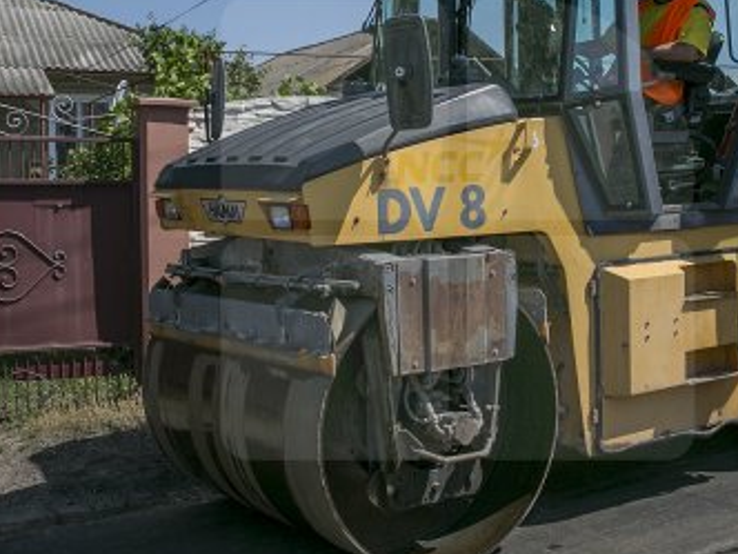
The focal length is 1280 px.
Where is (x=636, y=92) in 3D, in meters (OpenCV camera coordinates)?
(1.18, -0.81, 5.53)

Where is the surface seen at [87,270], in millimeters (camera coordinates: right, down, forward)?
(-1742, -45, 8110)

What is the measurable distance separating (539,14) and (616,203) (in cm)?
93

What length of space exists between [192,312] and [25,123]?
11.7ft

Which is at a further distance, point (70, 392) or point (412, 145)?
point (70, 392)

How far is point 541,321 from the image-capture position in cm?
543

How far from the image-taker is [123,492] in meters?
6.65

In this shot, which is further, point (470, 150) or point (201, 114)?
point (201, 114)

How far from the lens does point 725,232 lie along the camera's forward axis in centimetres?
612

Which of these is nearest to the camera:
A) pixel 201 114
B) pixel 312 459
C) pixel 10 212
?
pixel 312 459

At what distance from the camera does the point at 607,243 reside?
5583 millimetres

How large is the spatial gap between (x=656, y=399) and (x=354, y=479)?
1.49 meters

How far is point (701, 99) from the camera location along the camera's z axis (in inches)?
250

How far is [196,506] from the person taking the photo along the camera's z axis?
253 inches

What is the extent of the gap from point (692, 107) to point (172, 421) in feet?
9.72

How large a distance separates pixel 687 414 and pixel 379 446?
5.62 feet

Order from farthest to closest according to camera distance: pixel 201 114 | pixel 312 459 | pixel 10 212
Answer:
pixel 201 114, pixel 10 212, pixel 312 459

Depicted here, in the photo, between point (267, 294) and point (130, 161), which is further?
point (130, 161)

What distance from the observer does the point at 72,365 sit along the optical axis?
816 cm

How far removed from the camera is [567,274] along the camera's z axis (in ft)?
17.9

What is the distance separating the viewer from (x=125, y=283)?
820 centimetres

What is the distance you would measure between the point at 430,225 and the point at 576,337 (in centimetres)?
91

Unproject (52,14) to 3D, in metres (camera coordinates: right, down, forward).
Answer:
(-5.30, -4.41, 21.75)
